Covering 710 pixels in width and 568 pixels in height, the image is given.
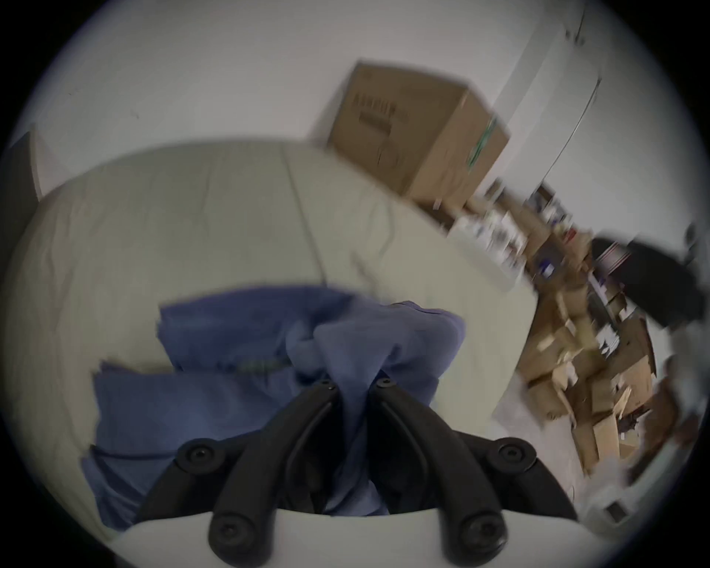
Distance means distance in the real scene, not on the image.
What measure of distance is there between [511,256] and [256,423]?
75.4 cm

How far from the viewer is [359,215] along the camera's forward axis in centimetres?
49.1

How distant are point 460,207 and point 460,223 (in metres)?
0.41

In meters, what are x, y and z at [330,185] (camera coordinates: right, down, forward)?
(-0.070, -0.285, 0.555)

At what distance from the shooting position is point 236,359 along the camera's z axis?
0.19 metres

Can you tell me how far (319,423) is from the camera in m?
0.07

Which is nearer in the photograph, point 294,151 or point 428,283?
point 428,283

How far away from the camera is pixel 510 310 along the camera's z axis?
0.47 m

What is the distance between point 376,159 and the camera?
730mm

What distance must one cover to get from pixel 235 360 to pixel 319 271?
0.18 meters

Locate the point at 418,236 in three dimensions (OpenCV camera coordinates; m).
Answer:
(0.164, -0.126, 0.523)

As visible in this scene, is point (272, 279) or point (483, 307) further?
point (483, 307)

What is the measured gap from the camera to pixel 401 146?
2.048 feet

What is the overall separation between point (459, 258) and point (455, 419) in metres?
0.43

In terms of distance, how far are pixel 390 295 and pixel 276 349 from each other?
20.5cm

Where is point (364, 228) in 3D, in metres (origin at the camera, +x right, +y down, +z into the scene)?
(0.020, -0.126, 0.457)

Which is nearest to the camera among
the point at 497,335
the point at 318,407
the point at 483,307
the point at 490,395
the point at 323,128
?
the point at 318,407

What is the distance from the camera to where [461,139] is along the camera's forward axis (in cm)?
54.3

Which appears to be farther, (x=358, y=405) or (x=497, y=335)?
(x=497, y=335)

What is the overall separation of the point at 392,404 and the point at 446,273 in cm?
43.6

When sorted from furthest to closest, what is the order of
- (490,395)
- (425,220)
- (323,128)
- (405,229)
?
(323,128) > (425,220) > (405,229) > (490,395)

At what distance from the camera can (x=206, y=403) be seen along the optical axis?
0.490 feet

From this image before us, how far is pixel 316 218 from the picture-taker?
423mm
